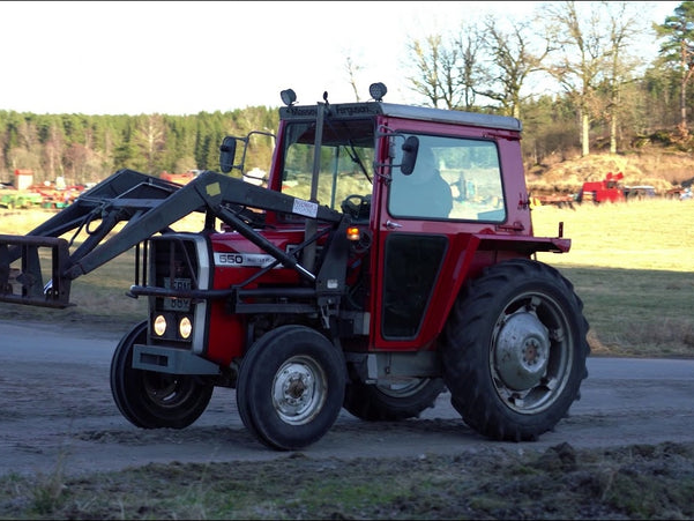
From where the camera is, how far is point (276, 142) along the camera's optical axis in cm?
932

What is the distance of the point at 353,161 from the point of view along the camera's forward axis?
8.63 m

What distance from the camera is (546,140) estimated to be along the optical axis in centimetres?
7033

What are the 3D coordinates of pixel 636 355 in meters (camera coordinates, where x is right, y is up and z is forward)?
(4.43, -1.45, 16.48)

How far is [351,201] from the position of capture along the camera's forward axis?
28.4 ft

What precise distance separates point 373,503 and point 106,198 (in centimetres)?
345

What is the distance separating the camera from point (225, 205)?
25.6ft

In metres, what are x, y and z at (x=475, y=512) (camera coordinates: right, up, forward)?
(0.66, -1.30, 5.56)

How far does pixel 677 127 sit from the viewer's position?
74.1 m

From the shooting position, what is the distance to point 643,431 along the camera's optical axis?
9265 mm

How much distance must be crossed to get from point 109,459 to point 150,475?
2.54 feet

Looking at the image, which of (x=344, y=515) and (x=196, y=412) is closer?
(x=344, y=515)

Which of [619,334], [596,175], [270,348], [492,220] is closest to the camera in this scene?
[270,348]

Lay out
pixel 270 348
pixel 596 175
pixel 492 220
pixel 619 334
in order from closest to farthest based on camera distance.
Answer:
pixel 270 348 < pixel 492 220 < pixel 619 334 < pixel 596 175

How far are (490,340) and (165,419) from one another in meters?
2.61

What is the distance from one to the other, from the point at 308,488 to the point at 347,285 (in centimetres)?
244

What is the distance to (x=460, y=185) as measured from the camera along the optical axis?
866 cm

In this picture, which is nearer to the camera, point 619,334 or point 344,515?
point 344,515

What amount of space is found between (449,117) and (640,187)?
49.3 m

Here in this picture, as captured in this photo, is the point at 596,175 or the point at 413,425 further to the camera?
the point at 596,175

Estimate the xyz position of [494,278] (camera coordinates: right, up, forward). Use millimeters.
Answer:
(1163, -145, 8468)

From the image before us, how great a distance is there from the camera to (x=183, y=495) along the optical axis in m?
5.83

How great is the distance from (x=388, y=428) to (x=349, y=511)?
3591 mm
